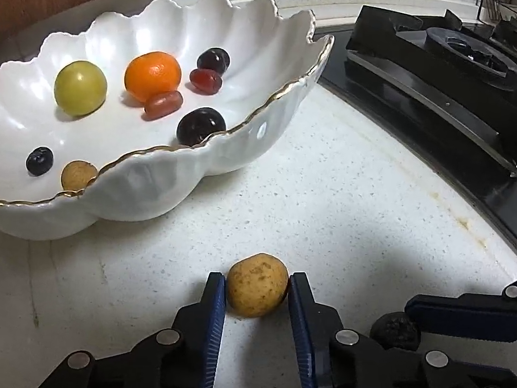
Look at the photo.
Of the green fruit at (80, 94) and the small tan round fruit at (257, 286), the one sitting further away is the green fruit.
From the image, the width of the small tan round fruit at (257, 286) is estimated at 24 millimeters.
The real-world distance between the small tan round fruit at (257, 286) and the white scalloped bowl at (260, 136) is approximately 60 millimeters.
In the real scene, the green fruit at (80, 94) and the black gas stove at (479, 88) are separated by 307 millimeters, point to point.
